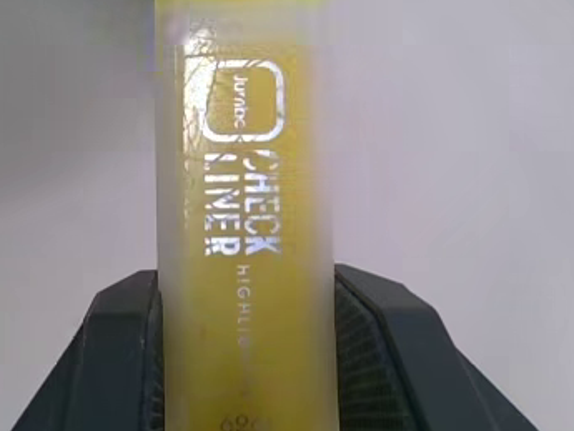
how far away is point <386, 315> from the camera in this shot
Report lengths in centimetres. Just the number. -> 7.8
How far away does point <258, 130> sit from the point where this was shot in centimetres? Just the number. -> 8.9
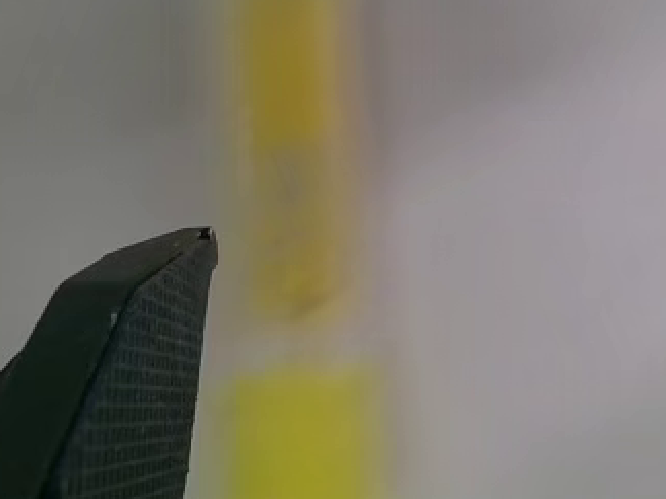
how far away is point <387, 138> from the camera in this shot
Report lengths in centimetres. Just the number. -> 15.0
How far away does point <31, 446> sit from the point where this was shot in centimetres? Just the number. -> 6.2
